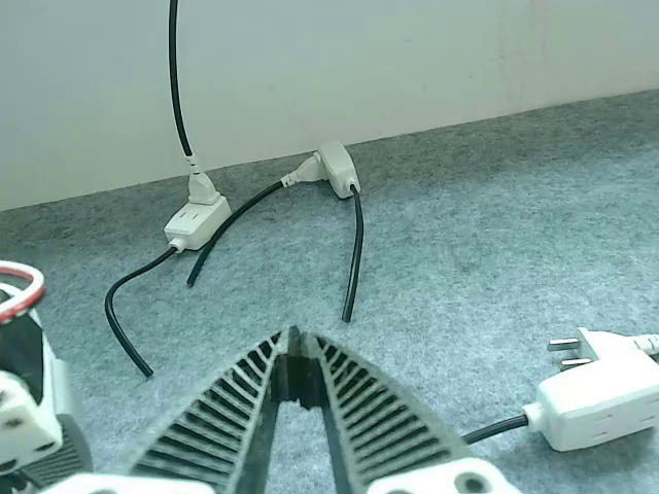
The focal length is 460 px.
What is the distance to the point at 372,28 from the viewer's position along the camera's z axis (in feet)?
1.271

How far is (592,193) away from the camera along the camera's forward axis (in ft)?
1.085

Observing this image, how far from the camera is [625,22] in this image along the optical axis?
16.04 inches

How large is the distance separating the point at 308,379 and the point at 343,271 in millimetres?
191

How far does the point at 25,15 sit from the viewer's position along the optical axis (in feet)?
1.154

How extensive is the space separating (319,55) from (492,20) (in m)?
0.149

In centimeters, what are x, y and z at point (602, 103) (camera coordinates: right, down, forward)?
(24.4, -13.5, 43.5)

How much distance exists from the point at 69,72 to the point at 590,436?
0.435 m

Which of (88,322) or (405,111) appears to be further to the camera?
(405,111)

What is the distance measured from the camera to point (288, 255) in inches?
12.84

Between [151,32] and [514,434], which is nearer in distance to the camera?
[514,434]

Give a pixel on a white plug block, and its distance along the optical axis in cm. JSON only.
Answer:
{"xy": [603, 393], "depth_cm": 18.4}

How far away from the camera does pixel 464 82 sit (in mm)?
425

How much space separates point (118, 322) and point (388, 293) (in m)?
0.173

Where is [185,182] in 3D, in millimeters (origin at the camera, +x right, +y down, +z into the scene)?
(-144, -60, 431)

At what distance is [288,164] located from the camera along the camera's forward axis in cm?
43.0

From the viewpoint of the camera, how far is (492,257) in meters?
0.293

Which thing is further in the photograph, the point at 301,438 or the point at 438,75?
the point at 438,75
